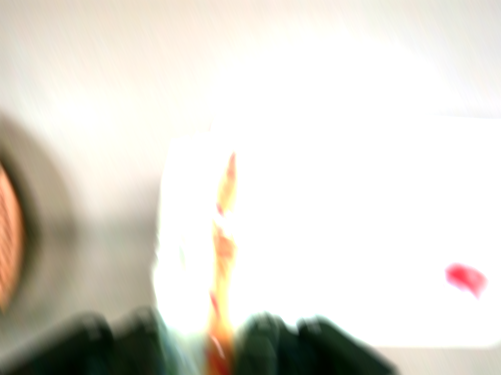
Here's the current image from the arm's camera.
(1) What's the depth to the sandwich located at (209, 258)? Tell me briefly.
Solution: Close to 12.3 cm.
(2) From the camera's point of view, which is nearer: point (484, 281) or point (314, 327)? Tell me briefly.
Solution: Point (314, 327) is closer.
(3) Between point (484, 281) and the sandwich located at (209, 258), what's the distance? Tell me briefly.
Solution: About 35.0 cm apart.
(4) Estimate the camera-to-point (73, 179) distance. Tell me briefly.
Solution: I'd say 36.1 cm.
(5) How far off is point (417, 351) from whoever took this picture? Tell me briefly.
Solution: Roughly 40.0 cm from the viewpoint.
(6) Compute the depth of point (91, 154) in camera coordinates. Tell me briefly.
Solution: 35.9 cm from the camera.
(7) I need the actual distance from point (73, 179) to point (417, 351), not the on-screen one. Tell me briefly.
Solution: I'd say 48.9 cm.
